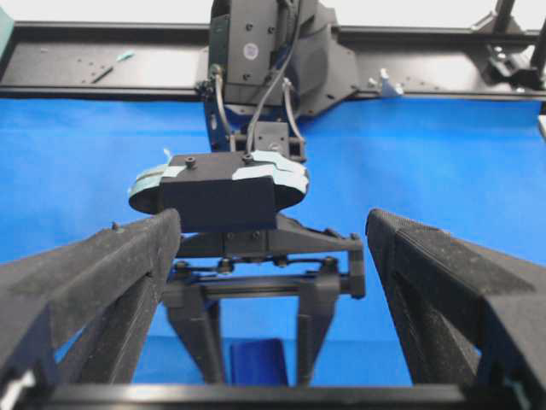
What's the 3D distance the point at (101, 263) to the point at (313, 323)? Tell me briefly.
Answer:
It comes to 21.9 centimetres.
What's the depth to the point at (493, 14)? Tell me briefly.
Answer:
77.4 centimetres, roughly.
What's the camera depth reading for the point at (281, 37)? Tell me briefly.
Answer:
Looks like 39.9 centimetres.
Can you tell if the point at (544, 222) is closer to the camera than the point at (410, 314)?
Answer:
No
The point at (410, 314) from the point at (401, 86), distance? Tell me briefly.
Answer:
Somewhere around 62.0 centimetres.
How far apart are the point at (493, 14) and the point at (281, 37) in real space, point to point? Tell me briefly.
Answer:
Around 51.2 centimetres, point to point.
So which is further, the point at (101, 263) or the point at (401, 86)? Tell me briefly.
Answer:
The point at (401, 86), by depth.
